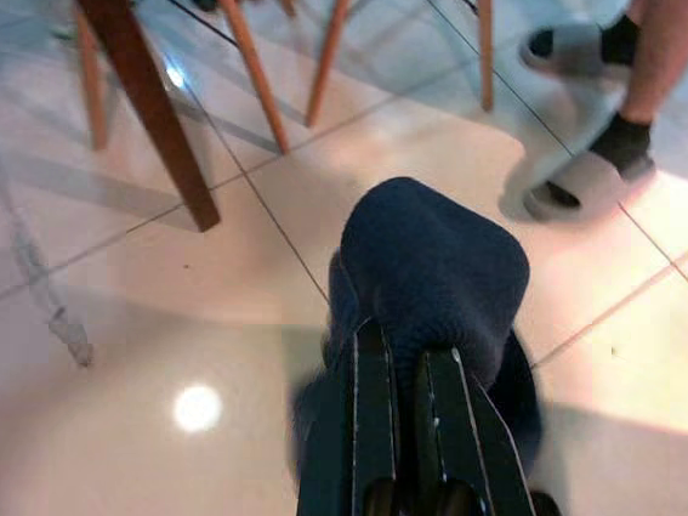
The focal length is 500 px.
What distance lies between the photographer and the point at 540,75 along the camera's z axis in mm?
1100

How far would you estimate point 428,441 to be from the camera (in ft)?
0.233

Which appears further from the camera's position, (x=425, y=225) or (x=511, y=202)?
(x=511, y=202)

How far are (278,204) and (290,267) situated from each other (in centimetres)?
13.0

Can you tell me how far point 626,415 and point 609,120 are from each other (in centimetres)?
53.0

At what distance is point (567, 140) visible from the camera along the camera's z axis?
3.358 ft

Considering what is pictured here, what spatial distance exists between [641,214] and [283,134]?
72.6 centimetres

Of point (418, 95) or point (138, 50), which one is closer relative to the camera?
point (138, 50)

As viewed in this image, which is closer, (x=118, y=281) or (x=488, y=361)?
(x=488, y=361)

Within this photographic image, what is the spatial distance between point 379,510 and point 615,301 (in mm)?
953

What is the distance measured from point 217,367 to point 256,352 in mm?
68

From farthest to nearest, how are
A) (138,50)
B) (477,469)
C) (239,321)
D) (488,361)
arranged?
(239,321) → (138,50) → (488,361) → (477,469)

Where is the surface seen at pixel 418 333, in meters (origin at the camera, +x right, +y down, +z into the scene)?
(0.013, 0.014, 0.089)

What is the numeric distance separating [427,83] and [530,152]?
267 millimetres

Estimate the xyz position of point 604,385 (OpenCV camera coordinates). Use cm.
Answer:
(44.3, 21.7, 81.7)

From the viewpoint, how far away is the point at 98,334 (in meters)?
0.862

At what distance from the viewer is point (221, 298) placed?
880 millimetres

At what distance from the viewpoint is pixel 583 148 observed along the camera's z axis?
102.4 centimetres

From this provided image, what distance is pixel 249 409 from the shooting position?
81.0 centimetres

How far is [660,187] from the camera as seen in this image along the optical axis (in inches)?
38.86

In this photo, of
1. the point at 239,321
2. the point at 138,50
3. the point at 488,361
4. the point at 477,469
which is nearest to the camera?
the point at 477,469

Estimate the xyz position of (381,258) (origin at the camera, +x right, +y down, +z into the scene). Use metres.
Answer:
(0.009, 0.000, 0.124)

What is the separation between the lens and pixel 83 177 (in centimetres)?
98.1
